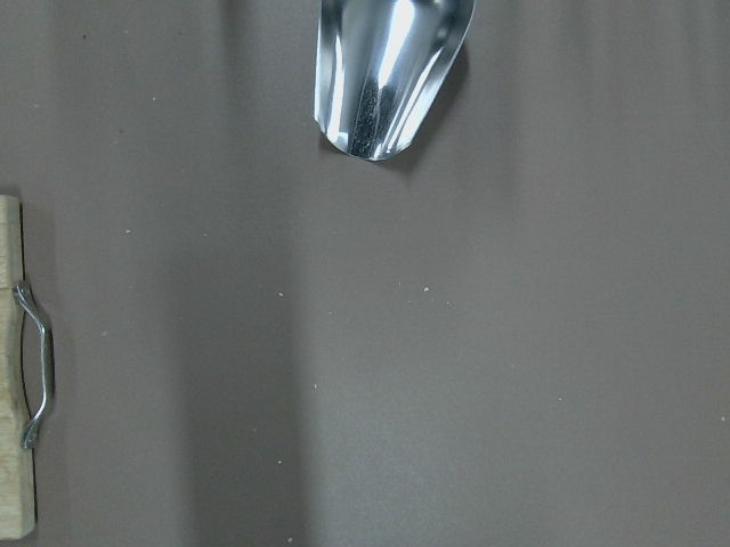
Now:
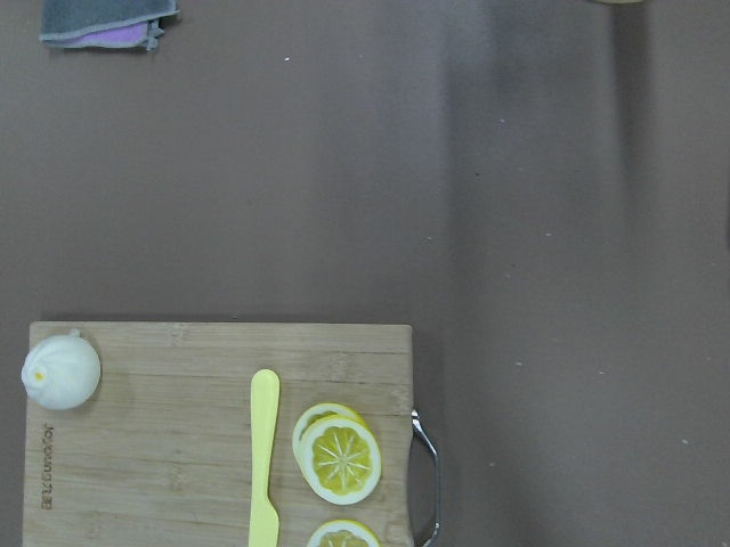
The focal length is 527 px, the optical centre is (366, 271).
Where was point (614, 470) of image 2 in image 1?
[219, 328]
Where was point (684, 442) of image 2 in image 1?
[281, 296]
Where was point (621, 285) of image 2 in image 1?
[223, 148]
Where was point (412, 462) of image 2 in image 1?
[25, 335]
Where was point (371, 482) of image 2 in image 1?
out of view
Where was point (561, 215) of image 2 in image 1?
[166, 79]
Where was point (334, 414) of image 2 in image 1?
out of view
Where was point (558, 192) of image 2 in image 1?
[163, 55]
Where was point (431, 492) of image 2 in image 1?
[45, 367]
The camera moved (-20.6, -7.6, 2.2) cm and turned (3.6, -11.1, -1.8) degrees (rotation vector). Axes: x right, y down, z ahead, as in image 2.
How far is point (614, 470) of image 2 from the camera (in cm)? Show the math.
Match in image 1: (219, 328)
Lens distortion: small
With the camera's turn undone = (219, 328) rotated by (-3.6, 11.1, 1.8) degrees = (322, 356)
Disparity in x = 322 − 614 = -292 px
Pixels from centre = 322 − 366 = -44 px
Depth = (focal length × move right − pixels from centre × move ahead) ÷ disparity = (527 × (-20.6) − (-44) × 2.2) ÷ (-292) = (-10856.2 − (-96.8)) ÷ (-292) = -10759.4 ÷ (-292) = 36.8 cm
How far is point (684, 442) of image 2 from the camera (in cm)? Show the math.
Match in image 1: (281, 296)
Lens distortion: small
With the camera's turn undone = (281, 296) rotated by (-3.6, 11.1, 1.8) degrees = (382, 328)
Disparity in x = 382 − 684 = -302 px
Pixels from centre = 382 − 366 = 16 px
Depth = (focal length × move right − pixels from centre × move ahead) ÷ disparity = (527 × (-20.6) − 16 × 2.2) ÷ (-302) = (-10856.2 − 35.2) ÷ (-302) = -10891.4 ÷ (-302) = 36.1 cm
